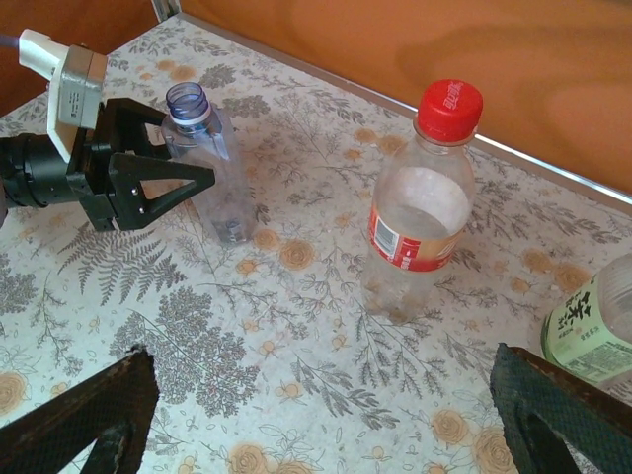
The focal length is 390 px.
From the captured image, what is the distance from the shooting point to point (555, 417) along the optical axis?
0.071 m

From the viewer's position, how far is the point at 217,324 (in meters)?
0.383

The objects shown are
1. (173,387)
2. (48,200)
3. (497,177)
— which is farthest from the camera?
(497,177)

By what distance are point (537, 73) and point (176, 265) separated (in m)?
0.466

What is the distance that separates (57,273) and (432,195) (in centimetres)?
41.0

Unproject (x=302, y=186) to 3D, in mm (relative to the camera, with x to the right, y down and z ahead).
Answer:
(-18, -67, 476)

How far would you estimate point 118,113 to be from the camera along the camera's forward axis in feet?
1.066

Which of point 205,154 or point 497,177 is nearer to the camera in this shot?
point 205,154

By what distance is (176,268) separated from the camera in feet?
1.377

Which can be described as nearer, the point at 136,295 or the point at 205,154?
the point at 205,154

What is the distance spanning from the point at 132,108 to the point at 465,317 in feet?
1.189

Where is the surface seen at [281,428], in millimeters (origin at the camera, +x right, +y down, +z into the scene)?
(-31, 162, 330)

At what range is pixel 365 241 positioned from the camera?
0.430 meters

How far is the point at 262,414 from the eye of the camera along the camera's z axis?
337 millimetres

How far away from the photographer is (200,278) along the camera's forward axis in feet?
1.348

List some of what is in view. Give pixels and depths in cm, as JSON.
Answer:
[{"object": "red-capped bottle", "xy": [415, 217], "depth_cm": 23.2}]

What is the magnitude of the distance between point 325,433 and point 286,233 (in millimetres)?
210

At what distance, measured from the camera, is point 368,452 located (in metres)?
0.318
